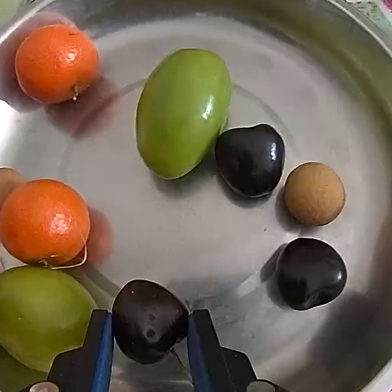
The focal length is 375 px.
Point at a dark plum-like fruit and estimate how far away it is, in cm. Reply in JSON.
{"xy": [148, 322], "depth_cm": 11.7}
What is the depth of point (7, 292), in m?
0.14
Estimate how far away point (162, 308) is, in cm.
12.0
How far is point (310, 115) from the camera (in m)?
0.16
